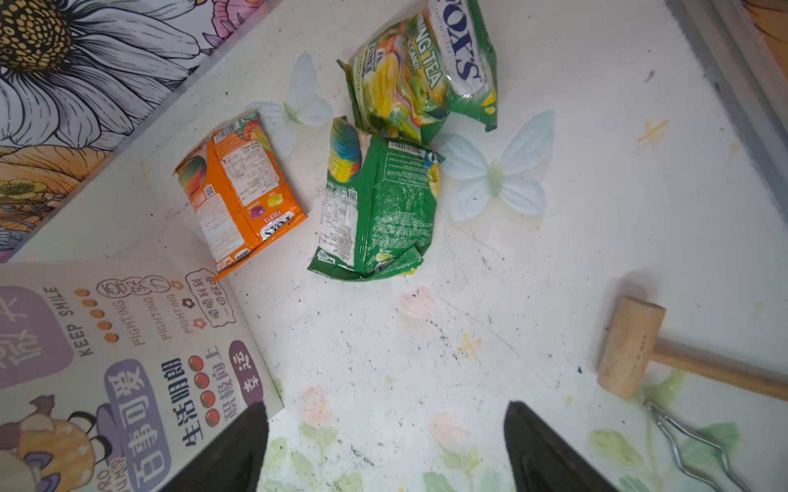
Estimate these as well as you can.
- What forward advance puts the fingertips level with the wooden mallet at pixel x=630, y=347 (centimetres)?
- For the fingertips to be even with the wooden mallet at pixel x=630, y=347, the arm must advance 10.1 centimetres.
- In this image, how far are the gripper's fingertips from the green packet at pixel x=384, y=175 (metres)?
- The green packet at pixel x=384, y=175 lies roughly 0.184 metres from the fingertips.
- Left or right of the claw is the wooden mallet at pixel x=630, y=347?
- For alignment with the wooden mallet at pixel x=630, y=347, the direction of travel is right.
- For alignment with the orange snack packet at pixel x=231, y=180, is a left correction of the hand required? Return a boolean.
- True
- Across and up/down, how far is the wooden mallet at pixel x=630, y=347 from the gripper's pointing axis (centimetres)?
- Aligning the claw with the wooden mallet at pixel x=630, y=347 in the tool frame takes 19.4 centimetres right and 6.6 centimetres down.
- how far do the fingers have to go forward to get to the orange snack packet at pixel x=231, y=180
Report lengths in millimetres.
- Projected onto the approach axis, the distance from the fingertips to the orange snack packet at pixel x=231, y=180 comes to 258 millimetres.
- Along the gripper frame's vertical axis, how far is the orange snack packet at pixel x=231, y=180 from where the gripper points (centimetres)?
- For the arm to point straight at the orange snack packet at pixel x=231, y=180, its up/down shift in the gripper's own frame is 2.3 centimetres up.
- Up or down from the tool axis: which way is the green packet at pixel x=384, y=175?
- For pointing at the green packet at pixel x=384, y=175, the required vertical shift in the gripper's frame is up.
